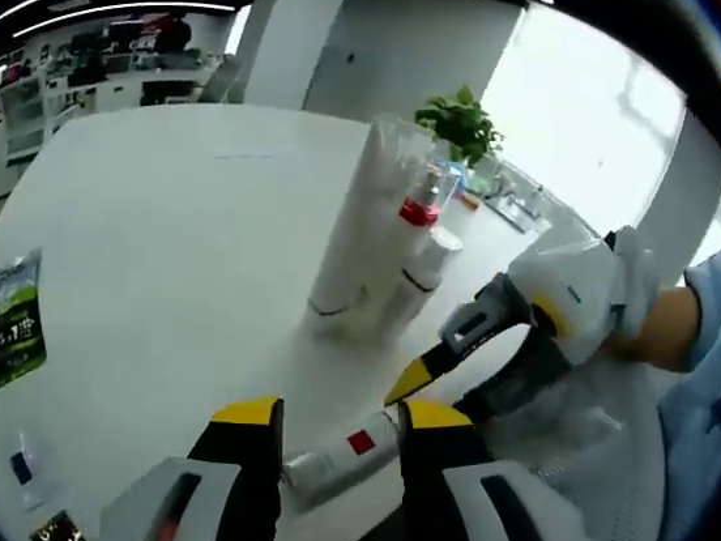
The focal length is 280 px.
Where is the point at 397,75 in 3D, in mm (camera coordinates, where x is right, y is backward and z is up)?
(437, -2471, 2132)

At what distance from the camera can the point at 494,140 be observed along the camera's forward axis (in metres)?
0.978

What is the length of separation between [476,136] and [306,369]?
1096mm

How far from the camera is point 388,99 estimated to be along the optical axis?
2651mm

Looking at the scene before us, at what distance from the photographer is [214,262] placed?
10.10 inches

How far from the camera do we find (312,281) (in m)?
0.291

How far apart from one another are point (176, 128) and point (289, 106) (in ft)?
8.474

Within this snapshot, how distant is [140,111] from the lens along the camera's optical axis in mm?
574

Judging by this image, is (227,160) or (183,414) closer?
(183,414)

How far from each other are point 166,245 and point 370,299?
8.80 inches

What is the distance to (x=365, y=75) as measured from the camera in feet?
8.879

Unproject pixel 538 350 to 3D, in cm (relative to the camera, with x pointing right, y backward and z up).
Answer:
(12.0, -15.2, -5.2)

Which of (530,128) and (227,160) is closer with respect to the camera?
(227,160)

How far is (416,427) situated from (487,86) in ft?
9.094

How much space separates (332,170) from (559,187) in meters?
2.139

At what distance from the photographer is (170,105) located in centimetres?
68.7

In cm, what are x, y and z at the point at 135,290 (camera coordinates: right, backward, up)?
(-20.2, -18.9, -1.7)

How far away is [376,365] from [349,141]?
2.716 feet

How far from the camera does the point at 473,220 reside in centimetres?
70.3

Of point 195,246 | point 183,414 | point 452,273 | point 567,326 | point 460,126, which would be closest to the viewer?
point 567,326

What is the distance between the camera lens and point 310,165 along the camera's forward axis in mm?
561

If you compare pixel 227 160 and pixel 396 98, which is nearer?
pixel 227 160

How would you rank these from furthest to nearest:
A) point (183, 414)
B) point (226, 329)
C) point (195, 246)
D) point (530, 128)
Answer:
1. point (530, 128)
2. point (195, 246)
3. point (226, 329)
4. point (183, 414)
